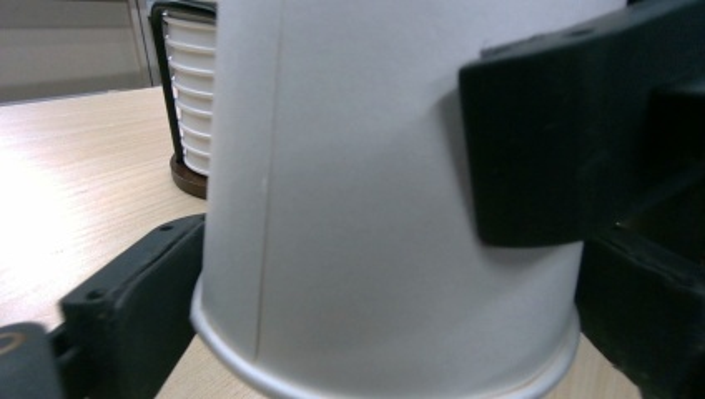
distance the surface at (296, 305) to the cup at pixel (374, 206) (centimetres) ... 2
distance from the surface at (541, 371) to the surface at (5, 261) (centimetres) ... 26
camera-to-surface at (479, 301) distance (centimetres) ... 6
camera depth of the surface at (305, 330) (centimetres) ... 6
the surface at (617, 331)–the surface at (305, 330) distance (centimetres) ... 6
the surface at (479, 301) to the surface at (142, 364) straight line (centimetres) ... 6
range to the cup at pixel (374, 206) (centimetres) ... 5
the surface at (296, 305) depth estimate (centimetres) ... 6
